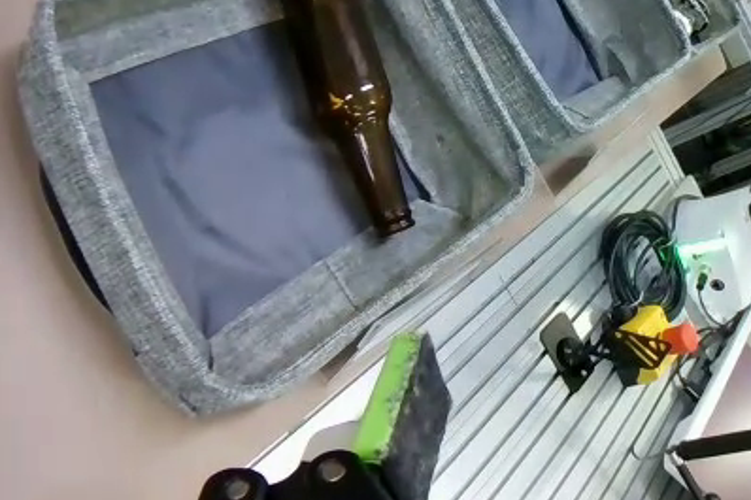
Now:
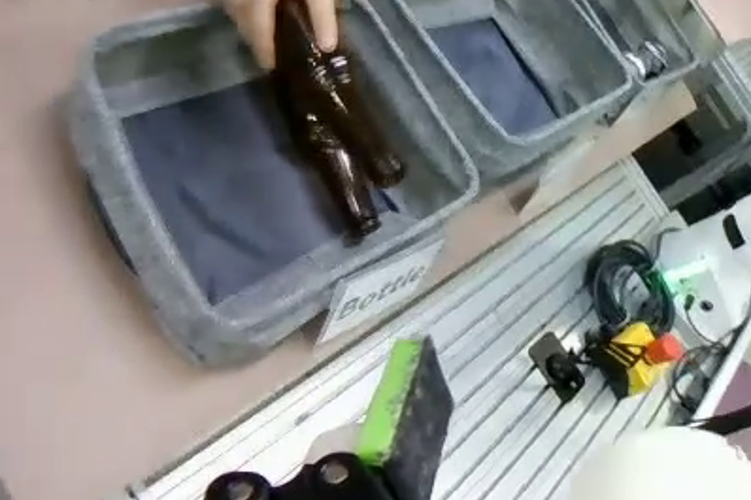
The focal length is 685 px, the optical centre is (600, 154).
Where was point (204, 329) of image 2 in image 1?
[200, 388]
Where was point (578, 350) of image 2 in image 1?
[593, 337]
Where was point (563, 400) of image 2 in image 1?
[571, 390]
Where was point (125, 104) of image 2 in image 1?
[97, 62]
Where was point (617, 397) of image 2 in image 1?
[624, 384]
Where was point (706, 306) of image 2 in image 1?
[717, 285]
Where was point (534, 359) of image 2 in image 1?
[545, 344]
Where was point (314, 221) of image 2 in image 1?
[333, 216]
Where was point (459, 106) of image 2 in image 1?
[515, 78]
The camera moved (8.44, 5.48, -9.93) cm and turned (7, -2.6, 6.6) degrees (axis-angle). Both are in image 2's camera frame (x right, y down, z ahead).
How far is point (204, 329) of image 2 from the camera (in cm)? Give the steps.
Match in image 1: (200, 388)
Lens distortion: too large to triangulate
Depth ≈ 35.8 cm
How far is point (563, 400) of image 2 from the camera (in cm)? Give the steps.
Match in image 1: (571, 390)
Lens distortion: too large to triangulate
Depth ≈ 82.4 cm
